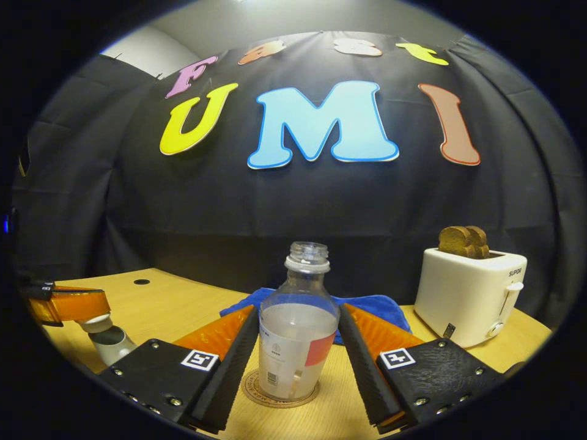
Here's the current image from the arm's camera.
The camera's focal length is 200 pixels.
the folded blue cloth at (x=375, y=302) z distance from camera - 34.8 centimetres
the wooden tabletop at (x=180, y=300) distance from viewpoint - 40.0 centimetres
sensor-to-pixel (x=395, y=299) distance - 37.1 centimetres
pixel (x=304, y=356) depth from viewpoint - 9.8 centimetres
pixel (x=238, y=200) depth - 45.4 centimetres
